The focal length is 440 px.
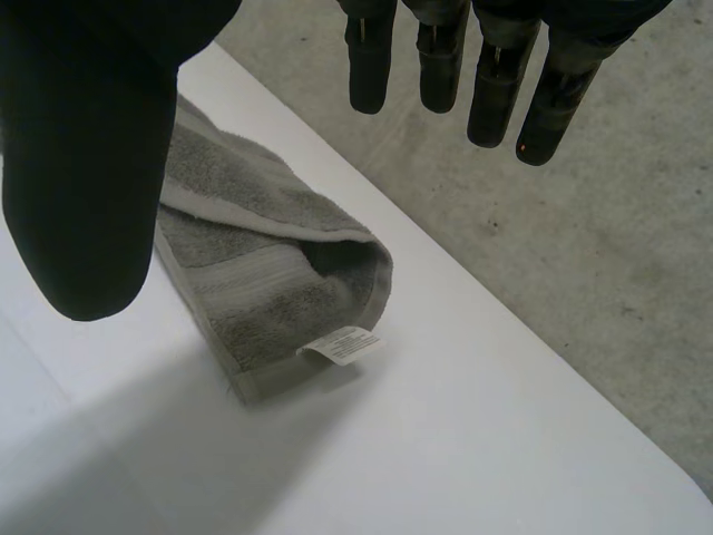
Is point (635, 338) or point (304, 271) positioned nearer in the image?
point (304, 271)

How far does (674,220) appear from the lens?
527 mm

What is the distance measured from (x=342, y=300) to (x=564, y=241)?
397mm

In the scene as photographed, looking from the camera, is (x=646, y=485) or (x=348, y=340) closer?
(x=348, y=340)

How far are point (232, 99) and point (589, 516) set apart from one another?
24.83 inches

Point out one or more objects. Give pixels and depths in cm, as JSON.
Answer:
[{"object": "small white label", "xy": [341, 344], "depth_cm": 28.5}]

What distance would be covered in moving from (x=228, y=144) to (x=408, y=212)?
36.9cm

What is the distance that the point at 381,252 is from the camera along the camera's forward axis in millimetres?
322

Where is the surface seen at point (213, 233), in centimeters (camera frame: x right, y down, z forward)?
(-9.5, -2.1, 30.0)

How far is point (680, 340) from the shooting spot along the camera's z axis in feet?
1.807

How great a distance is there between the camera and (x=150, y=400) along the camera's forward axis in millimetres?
220

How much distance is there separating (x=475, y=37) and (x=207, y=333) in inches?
20.98

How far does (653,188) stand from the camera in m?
0.530

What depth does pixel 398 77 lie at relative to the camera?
64.1cm

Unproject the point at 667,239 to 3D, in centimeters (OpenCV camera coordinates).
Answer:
(38.7, -3.1, 53.4)

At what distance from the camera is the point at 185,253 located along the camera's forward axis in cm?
28.5

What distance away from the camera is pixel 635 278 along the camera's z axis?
559 millimetres
